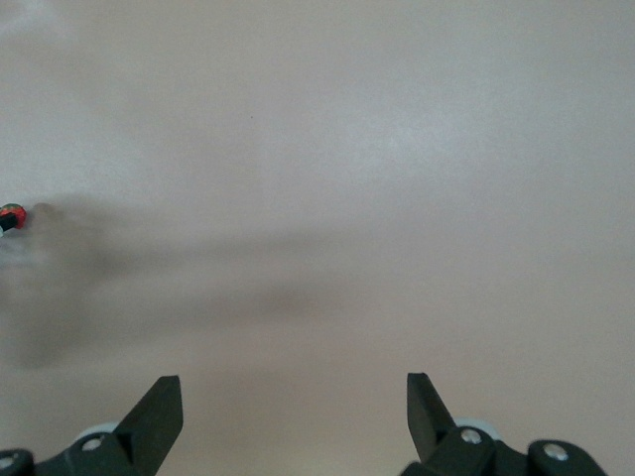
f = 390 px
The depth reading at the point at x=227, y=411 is 25.3 inches.
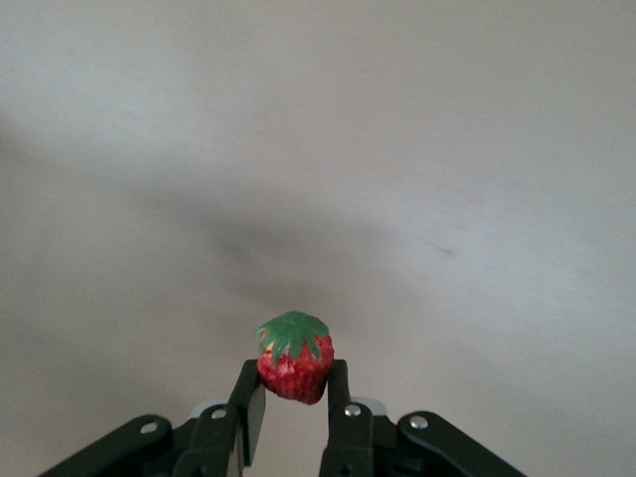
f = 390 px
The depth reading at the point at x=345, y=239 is 12.3 inches.
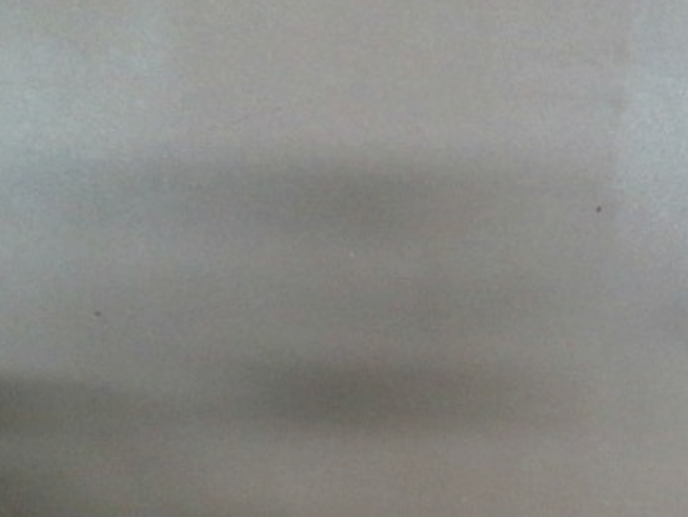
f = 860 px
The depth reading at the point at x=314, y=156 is 16.0 inches.
